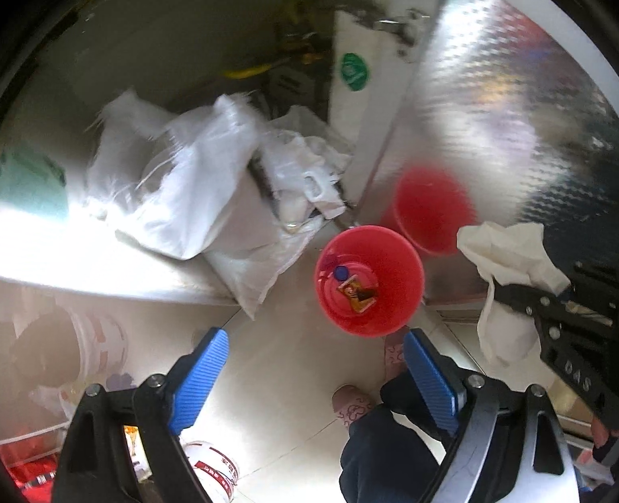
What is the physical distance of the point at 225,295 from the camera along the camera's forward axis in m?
0.512

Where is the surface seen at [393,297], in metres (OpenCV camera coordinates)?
(0.209, 0.113, 0.578)

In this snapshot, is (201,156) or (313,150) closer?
(201,156)

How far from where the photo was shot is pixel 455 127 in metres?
0.199

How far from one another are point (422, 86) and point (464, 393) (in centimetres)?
26.1

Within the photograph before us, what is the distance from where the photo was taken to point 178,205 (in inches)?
8.67

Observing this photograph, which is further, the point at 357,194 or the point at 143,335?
the point at 143,335

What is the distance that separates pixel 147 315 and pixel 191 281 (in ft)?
1.658

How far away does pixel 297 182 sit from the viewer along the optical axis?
433 mm

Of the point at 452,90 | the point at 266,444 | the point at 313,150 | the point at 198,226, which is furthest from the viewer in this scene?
the point at 266,444

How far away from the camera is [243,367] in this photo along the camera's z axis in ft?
2.111

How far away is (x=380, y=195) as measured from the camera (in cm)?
43.0

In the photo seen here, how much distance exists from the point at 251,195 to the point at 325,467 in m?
0.816

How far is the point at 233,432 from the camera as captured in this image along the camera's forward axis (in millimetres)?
596

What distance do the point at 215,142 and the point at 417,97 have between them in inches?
8.35

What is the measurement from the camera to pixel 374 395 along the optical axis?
61.7 cm

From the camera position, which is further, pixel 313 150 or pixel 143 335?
pixel 143 335

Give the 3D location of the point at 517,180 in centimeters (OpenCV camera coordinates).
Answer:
(20.9, -7.5, 17.4)

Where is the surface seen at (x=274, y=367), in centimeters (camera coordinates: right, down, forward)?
(-10.2, 32.9, 64.3)

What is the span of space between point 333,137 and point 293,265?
0.396 m

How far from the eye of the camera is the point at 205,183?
0.806ft

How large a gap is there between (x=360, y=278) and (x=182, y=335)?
0.575 metres

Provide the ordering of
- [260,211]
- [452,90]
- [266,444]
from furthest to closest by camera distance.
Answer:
[266,444] > [260,211] > [452,90]
